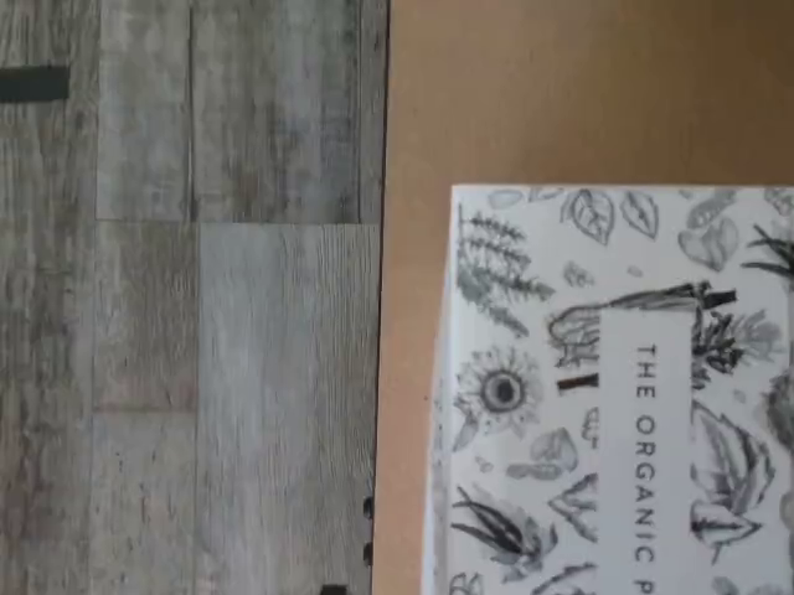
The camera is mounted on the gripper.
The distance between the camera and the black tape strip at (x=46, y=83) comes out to 0.387 m.
